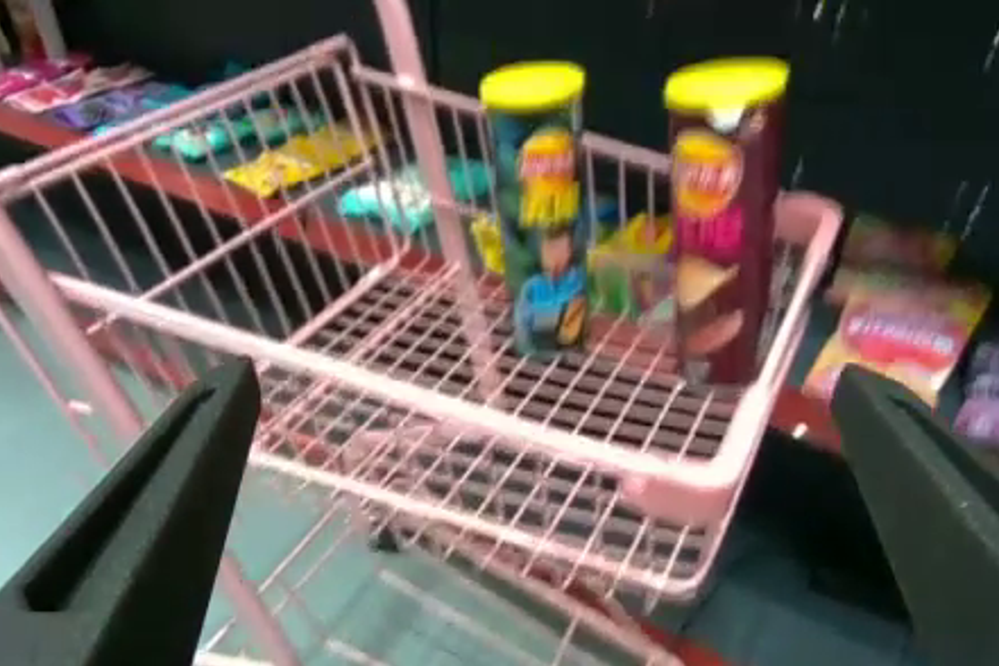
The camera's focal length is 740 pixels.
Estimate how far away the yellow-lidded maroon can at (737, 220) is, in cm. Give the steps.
True size ~ 6.0 cm
Opposite edges: (673, 220), (773, 220)
Size in the image = 773 - 673 = 100 px
Distance from the camera = focal length * true size / size in the image = 740 * 6.0 / 100 = 44.4 cm
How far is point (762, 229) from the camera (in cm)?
45.5
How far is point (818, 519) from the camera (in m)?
1.039
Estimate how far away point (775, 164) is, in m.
0.434
